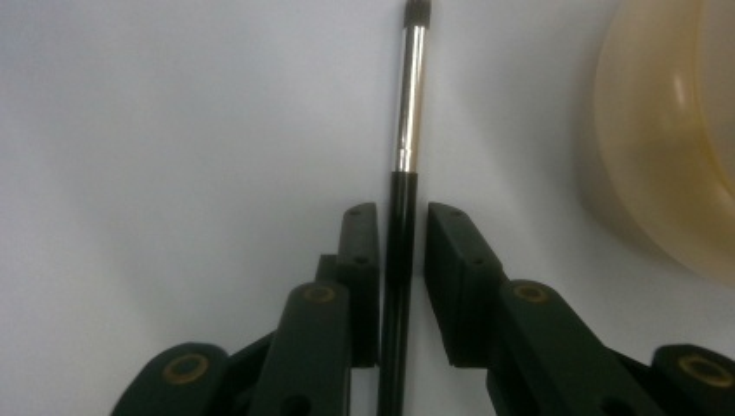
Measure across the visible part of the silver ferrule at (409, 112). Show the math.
Real size ≈ 4.3 cm
Edge pixels: (405, 170), (416, 25)
Size in the image = √((416 − 405)² + (170 − 25)²) = 145 px
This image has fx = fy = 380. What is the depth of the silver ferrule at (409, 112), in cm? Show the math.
Distance from the camera = focal length × real size / size in the image = 380 × 4.3 / 145 = 11.3 cm
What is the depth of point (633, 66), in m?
0.086
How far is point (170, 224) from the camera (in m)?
0.113
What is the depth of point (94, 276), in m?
0.114
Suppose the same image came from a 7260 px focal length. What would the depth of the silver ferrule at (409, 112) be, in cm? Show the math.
Distance from the camera = focal length × real size / size in the image = 7260 × 4.3 / 145 = 215.3 cm
